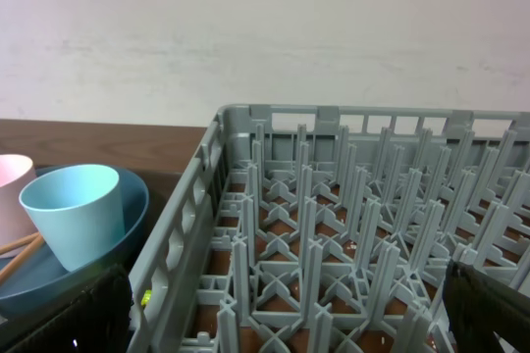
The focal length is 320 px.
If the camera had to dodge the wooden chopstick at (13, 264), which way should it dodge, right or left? Right
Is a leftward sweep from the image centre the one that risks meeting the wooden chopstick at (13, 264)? Yes
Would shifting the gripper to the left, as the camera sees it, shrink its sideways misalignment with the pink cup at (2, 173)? Yes
